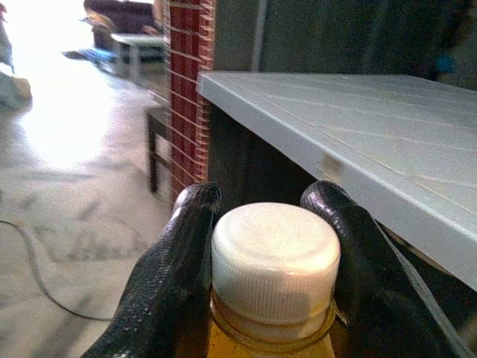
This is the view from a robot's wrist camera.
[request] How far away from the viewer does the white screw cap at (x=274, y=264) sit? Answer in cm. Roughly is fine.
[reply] 6
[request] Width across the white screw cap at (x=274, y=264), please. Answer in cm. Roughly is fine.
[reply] 3
